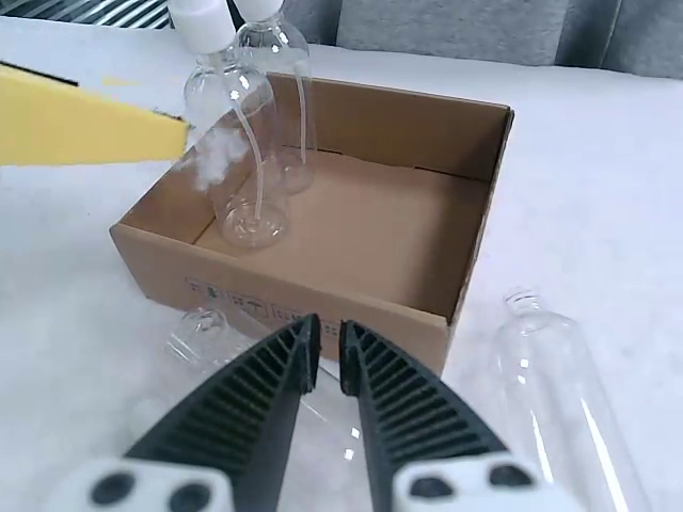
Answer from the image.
Which of the two, the uncapped bottle at (554,395) or pixel (365,352), is further from the camera?
1) pixel (365,352) 2) the uncapped bottle at (554,395)
=> 2
Which object lies further away from the lens, pixel (269,44) or pixel (591,470)?
1) pixel (591,470) 2) pixel (269,44)
=> 2
Could you check which is nearer to the camera, pixel (568,236) or pixel (363,303)?
1) pixel (363,303) 2) pixel (568,236)
=> 1
How far off is pixel (190,332) from the uncapped bottle at (554,395)?
1) 2.1 cm 2) 9.1 cm 3) 4.4 cm 4) 18.7 cm
=> 4
Along the viewing direction, how far away is pixel (190,332)?
1) 16.6 cm 2) 26.0 cm
=> 2
Checking: how far is pixel (269,44) from pixel (365,352)?
1) 19.6 cm 2) 13.3 cm
=> 1
